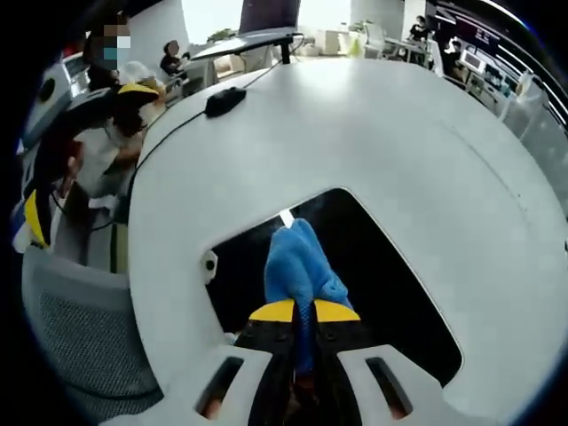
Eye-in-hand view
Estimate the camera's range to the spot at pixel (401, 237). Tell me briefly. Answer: The spot at pixel (401, 237) lies at roughly 6 in from the camera.
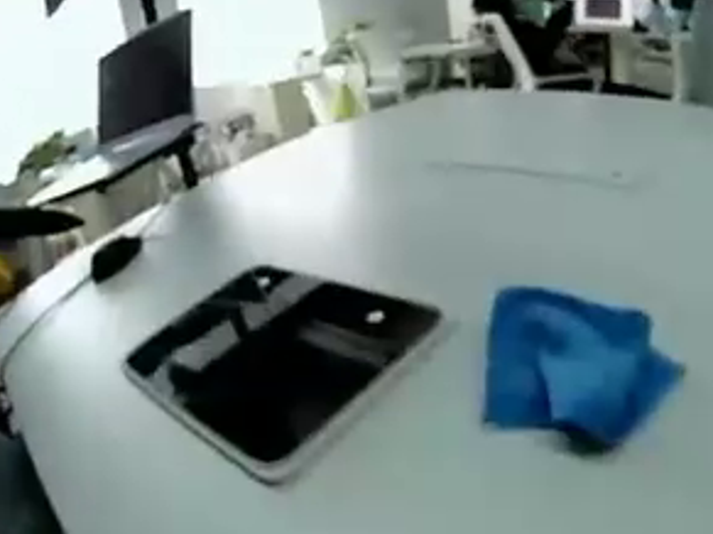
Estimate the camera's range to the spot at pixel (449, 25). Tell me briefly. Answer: The spot at pixel (449, 25) lies at roughly 253 in from the camera.
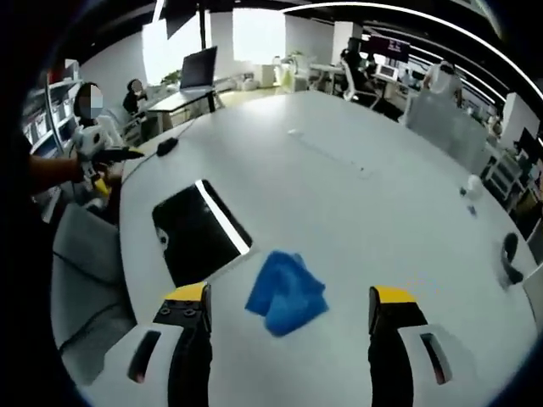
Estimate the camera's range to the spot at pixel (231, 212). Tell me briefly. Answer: The spot at pixel (231, 212) lies at roughly 13 in from the camera.
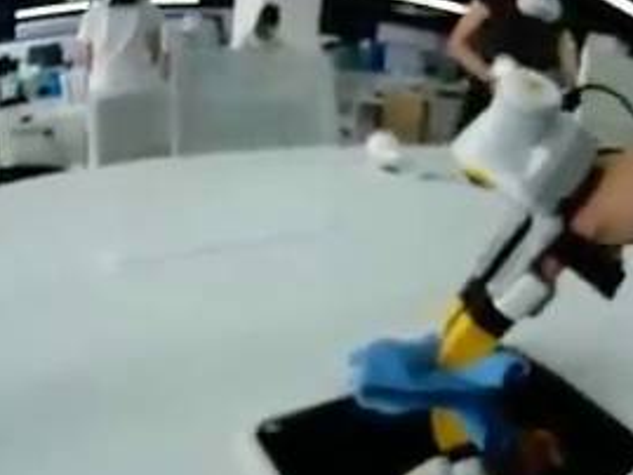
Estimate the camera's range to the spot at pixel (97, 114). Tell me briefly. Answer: The spot at pixel (97, 114) lies at roughly 66 in from the camera.
